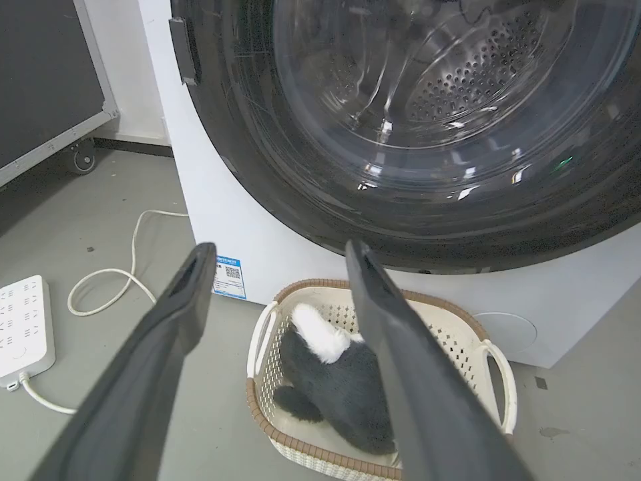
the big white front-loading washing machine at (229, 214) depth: 49 centimetres.
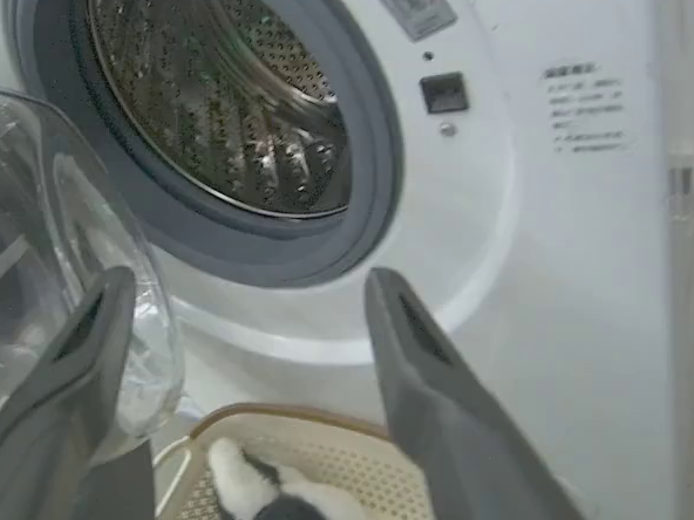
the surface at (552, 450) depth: 48 centimetres.
